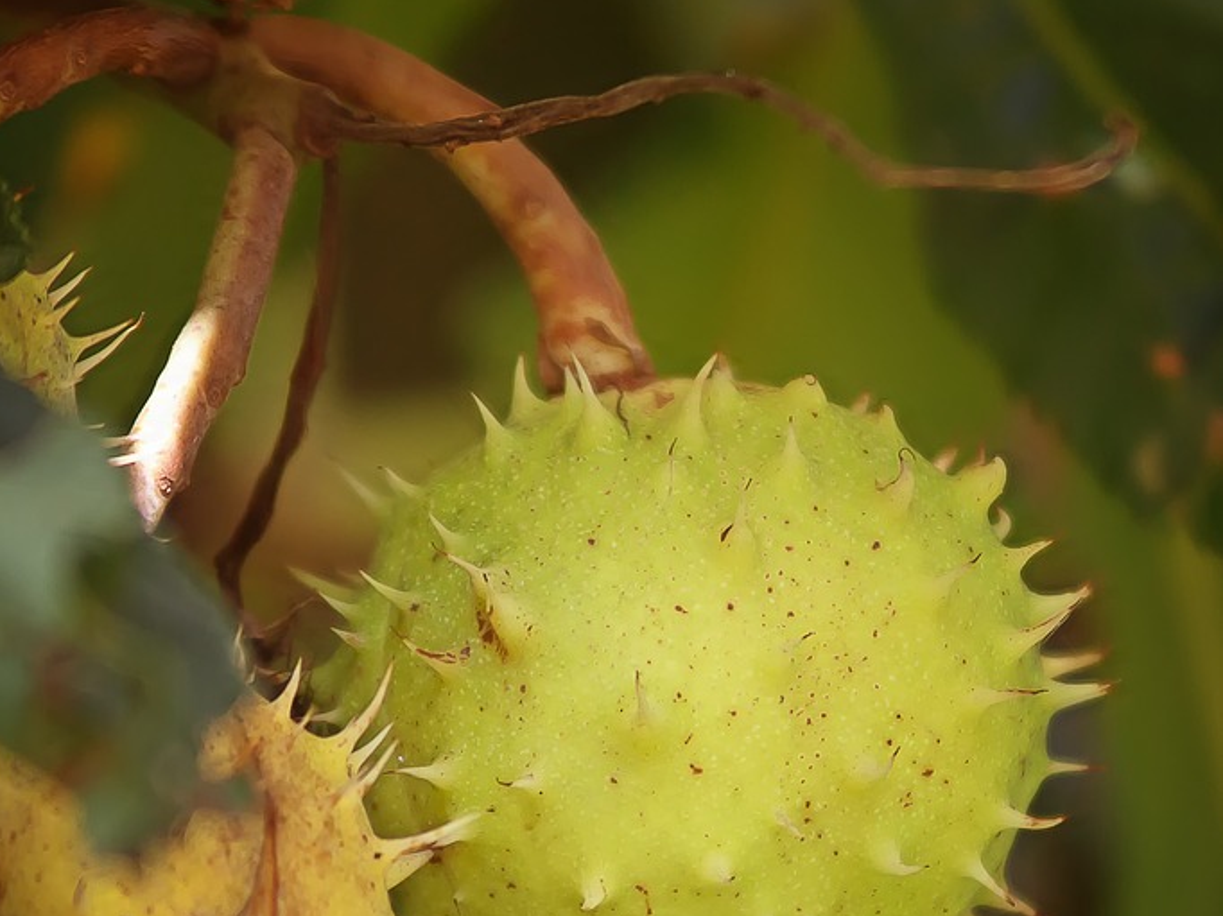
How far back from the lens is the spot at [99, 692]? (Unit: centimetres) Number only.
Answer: 17.7
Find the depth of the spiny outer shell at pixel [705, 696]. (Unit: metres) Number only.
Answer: 0.218
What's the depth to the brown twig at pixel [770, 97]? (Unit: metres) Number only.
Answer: 0.238
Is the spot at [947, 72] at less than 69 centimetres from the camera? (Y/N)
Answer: Y
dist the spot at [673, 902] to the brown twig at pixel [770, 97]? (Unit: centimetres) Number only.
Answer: 6.0
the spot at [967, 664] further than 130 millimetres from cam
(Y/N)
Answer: Y
